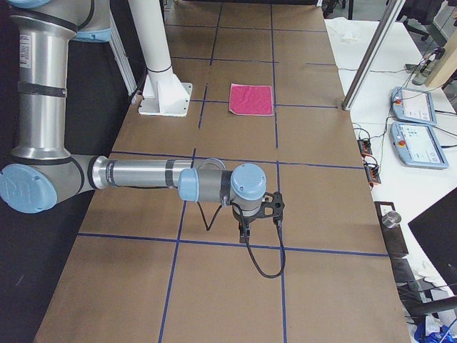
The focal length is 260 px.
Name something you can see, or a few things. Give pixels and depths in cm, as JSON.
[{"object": "black monitor", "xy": [435, 228], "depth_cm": 88.3}, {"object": "dark box under cup", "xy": [395, 242], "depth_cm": 105.5}, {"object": "white pedestal column", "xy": [163, 93], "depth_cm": 136.2}, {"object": "metal cup", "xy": [392, 219], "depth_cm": 107.9}, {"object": "aluminium frame post", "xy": [392, 11], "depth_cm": 101.6}]
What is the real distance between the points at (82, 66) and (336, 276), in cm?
129.8
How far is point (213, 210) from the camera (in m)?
1.094
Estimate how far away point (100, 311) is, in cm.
88.3
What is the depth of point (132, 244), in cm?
101.0
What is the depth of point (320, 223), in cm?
106.2
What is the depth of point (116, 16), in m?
1.076
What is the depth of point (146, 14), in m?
1.056
